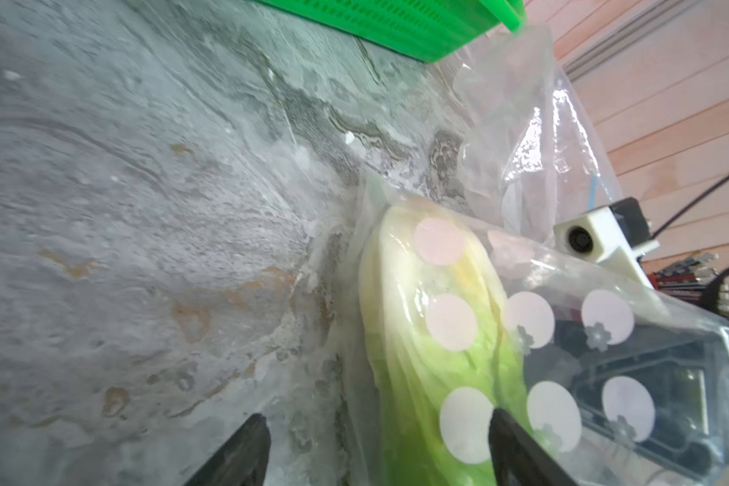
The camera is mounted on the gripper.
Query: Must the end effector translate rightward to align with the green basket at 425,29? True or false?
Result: true
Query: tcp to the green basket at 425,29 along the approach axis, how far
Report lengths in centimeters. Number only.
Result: 24.6
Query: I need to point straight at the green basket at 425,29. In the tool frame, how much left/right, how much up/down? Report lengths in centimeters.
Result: 4.0 to the right, then 14.5 up
